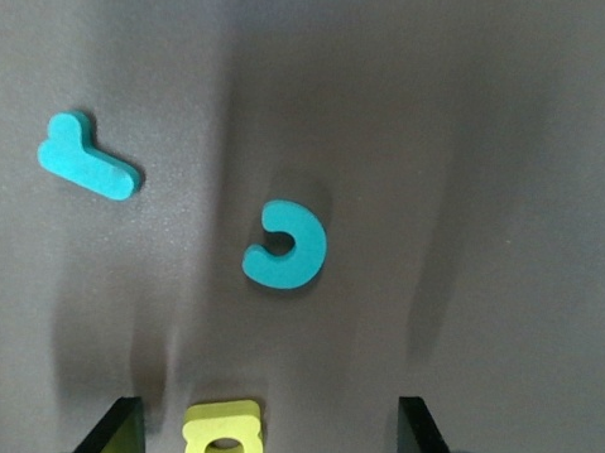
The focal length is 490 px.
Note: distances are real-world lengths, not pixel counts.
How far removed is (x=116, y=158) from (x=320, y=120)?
58 millimetres

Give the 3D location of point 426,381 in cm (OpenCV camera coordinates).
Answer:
(4.1, 5.2, 16.2)

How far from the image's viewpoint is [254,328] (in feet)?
0.498

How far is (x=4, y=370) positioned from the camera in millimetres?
146

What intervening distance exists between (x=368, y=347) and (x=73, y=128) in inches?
4.24

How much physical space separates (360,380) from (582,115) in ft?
0.354

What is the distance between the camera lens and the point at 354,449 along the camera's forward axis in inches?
6.49

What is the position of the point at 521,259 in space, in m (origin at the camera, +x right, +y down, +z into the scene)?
(0.070, 0.011, 0.156)

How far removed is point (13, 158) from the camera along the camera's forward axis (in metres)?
0.134

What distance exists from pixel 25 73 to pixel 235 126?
5.7cm

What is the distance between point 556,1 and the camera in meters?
0.140

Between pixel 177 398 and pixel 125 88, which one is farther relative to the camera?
pixel 177 398

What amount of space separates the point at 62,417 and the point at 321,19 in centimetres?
14.2

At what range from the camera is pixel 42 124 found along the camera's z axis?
13.3 cm

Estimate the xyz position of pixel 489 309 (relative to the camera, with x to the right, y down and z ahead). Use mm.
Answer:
(61, 27, 159)

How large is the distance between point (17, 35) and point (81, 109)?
0.024m

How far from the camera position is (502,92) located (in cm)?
14.4

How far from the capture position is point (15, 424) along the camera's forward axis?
150 millimetres

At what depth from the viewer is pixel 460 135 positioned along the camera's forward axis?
146mm

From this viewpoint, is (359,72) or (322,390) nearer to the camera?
(359,72)

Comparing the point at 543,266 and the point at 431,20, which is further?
the point at 543,266
